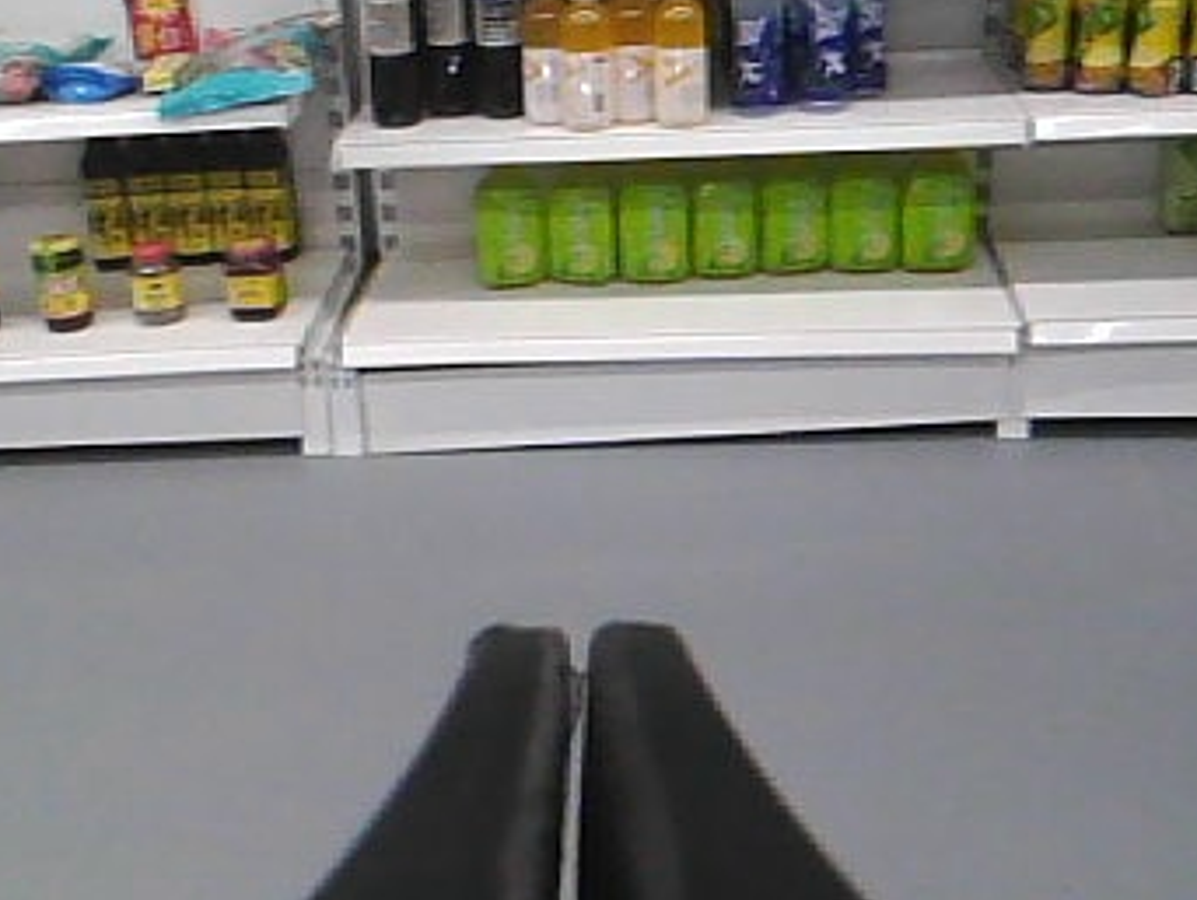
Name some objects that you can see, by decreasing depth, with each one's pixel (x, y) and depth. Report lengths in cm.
1. small jar: [64, 292], 236.2 cm
2. small jar: [155, 281], 233.6 cm
3. white shelf: [418, 309], 231.3 cm
4. small jar: [253, 267], 231.0 cm
5. white shelf: [939, 99], 220.1 cm

